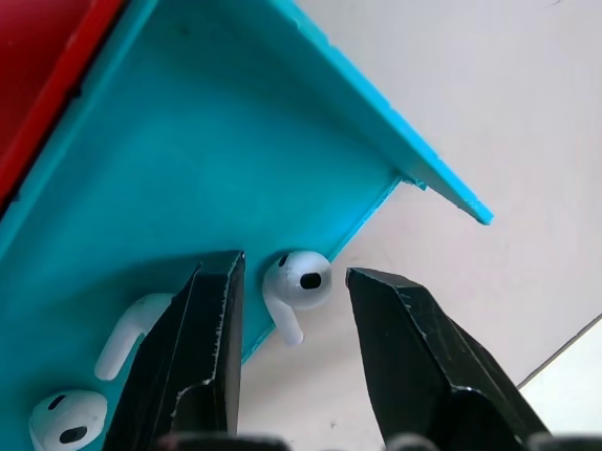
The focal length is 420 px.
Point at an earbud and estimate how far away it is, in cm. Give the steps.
Location: (297, 282)
Endpoints: (275, 321), (316, 253)
Apparent size = sqrt((316 - 275)^2 + (321 - 253)^2) = 79 px
True size: about 2.1 cm
Distance from the camera = focal length * true size / apparent size = 420 * 2.1 / 79 = 11.2 cm
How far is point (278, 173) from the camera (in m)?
0.10
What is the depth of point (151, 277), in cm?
9.9
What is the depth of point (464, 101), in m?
0.10
